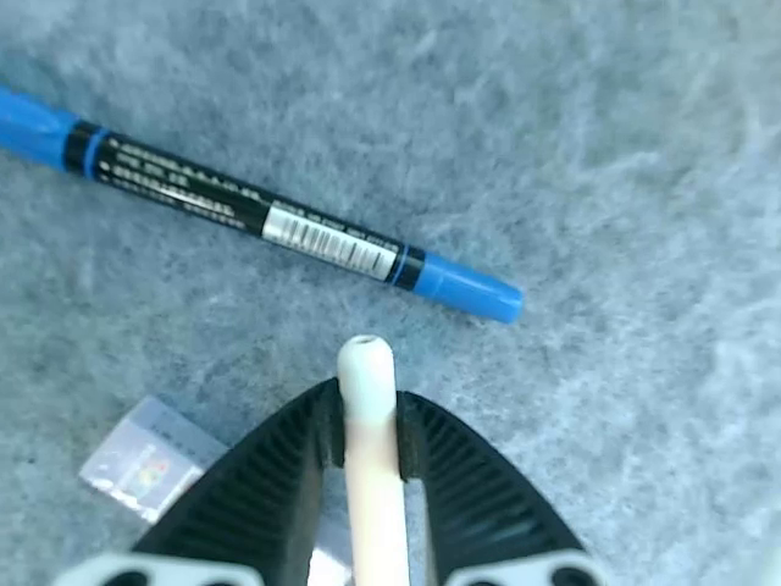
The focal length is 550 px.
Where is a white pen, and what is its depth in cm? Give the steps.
Location: (367, 368)
Endpoints: (345, 463), (398, 459)
Apparent span = √((398 - 345)² + (463 - 459)²) = 53 px
True span ≈ 1.2 cm
Depth = focal length · true span / apparent span = 550 · 1.2 / 53 = 12.5 cm
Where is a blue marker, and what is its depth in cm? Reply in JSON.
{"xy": [282, 225], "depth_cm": 11.5}
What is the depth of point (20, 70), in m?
0.110
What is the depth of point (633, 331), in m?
0.140
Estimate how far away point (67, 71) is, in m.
0.112
